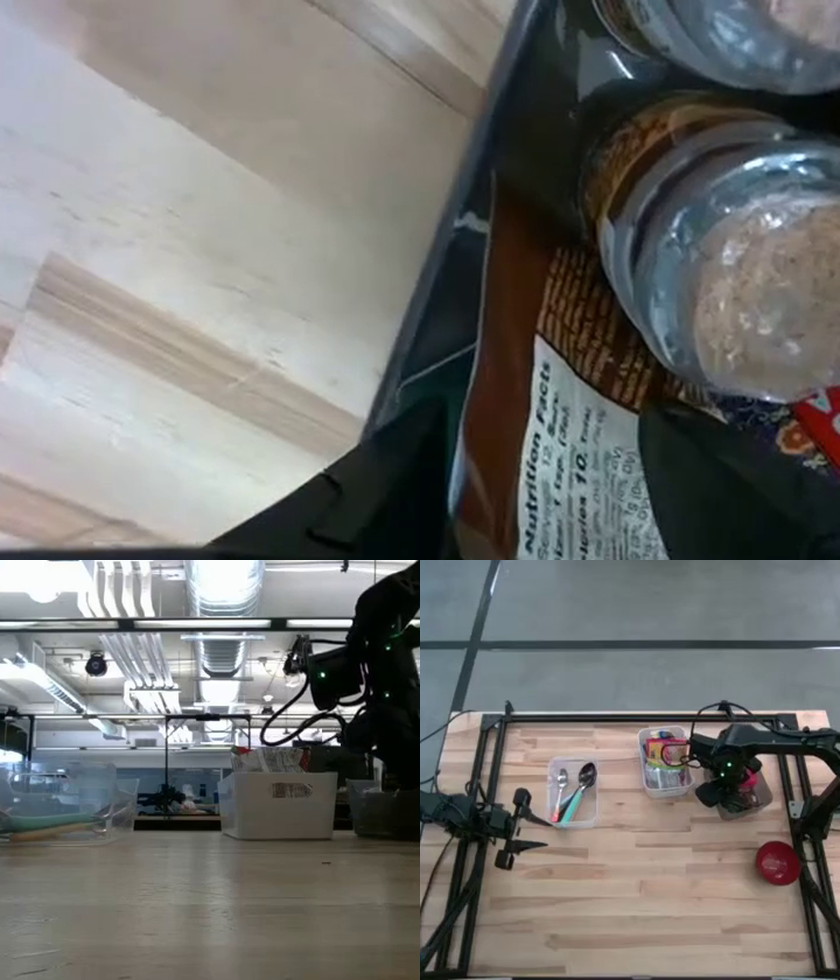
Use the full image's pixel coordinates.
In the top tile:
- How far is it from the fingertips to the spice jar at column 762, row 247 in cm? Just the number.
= 5.1
